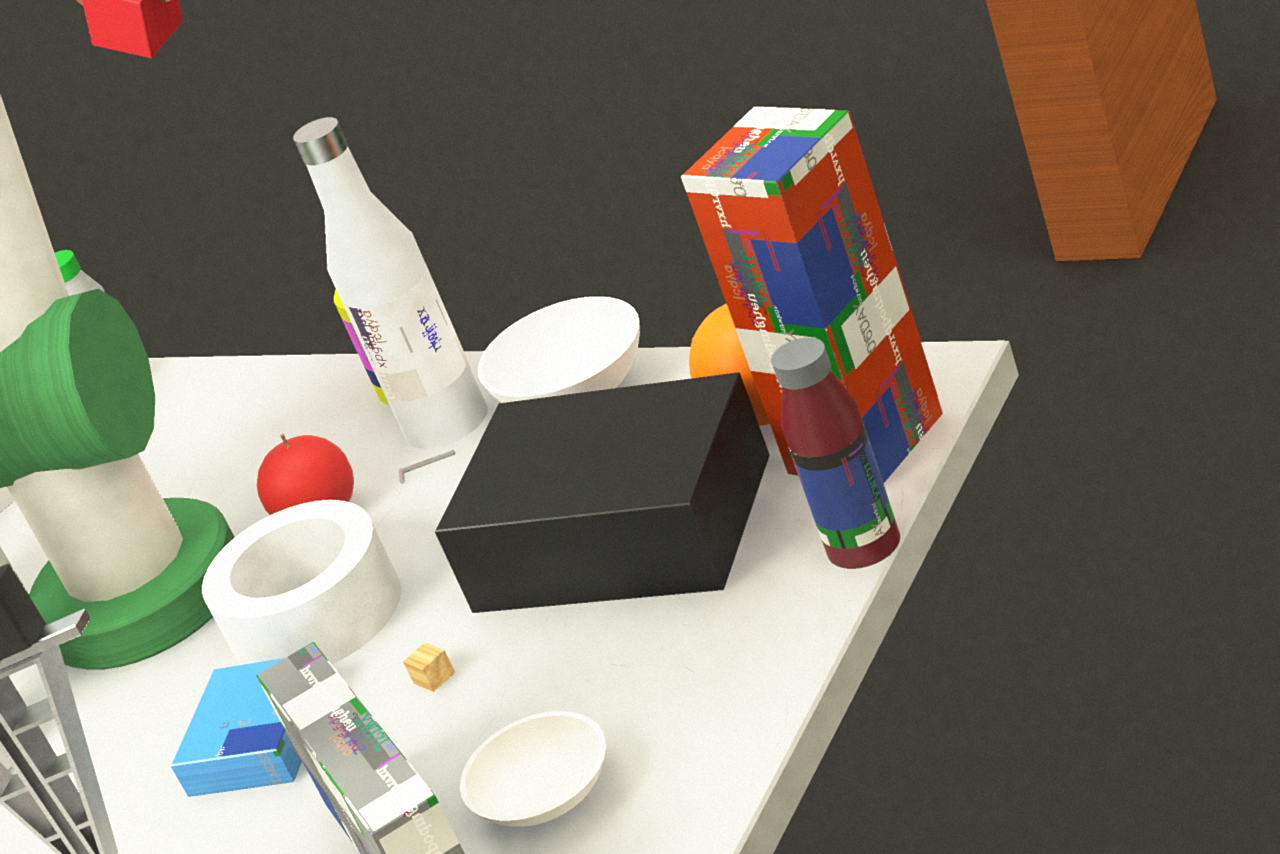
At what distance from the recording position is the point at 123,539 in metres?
1.486

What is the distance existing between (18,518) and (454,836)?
0.670 m

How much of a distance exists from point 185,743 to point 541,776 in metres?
0.227

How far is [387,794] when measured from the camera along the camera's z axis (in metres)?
1.147

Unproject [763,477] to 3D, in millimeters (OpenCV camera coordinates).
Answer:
(75, 31, 1441)

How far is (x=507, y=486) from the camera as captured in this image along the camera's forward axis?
4.602 feet

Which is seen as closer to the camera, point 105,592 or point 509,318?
point 105,592

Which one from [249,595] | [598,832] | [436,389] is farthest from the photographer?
[436,389]

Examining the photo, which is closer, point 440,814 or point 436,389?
point 440,814

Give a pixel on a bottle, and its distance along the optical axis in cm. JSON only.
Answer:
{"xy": [391, 299], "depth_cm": 153.3}

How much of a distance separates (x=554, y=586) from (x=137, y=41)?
589mm

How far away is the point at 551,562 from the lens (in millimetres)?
1380

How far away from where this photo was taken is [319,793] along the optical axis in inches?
51.60

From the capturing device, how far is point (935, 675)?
2294 mm

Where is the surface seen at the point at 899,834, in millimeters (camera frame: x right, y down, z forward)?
(233, 365, 2133)

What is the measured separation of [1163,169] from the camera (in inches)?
112.02

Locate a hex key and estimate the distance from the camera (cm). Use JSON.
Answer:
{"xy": [423, 464], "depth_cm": 157.9}

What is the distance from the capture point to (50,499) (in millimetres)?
1459

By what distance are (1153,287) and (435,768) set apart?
1.613m
